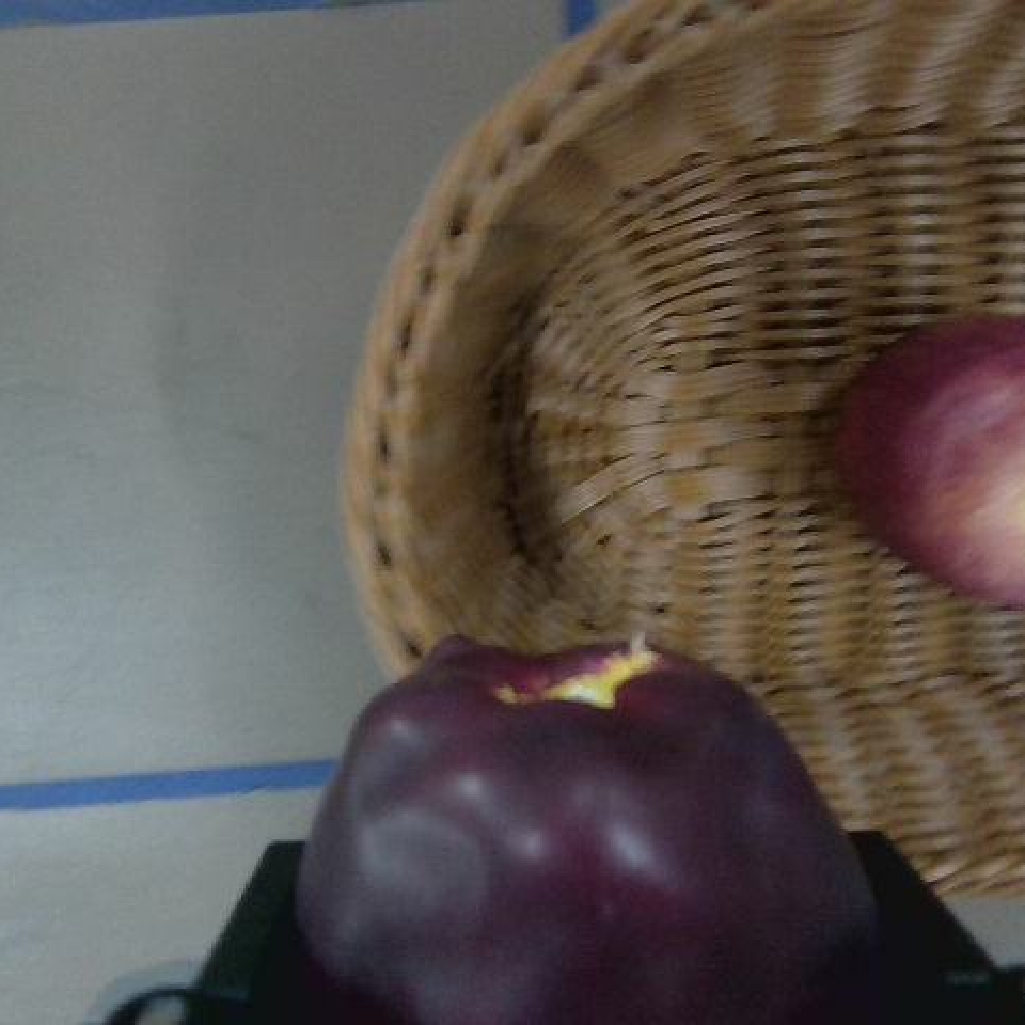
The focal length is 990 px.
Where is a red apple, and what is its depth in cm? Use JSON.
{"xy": [1008, 443], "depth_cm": 23.2}
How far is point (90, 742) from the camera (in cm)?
32.2
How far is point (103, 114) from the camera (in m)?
0.277
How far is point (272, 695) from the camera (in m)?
0.322
